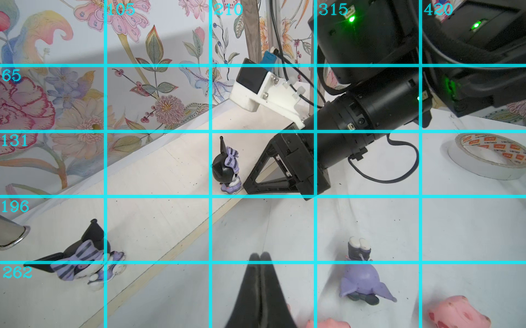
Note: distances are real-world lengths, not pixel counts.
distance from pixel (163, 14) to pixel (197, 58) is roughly 12.8 cm
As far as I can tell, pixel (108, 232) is 23.1 cm from the camera.
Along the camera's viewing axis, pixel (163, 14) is 46.7 cm out.
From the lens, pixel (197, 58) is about 57.1 cm away.
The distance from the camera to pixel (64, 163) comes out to 42.2 cm.
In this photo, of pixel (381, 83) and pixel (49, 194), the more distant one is pixel (49, 194).
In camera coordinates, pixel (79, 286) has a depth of 19.0 cm.
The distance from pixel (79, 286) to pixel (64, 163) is 36.8 cm.
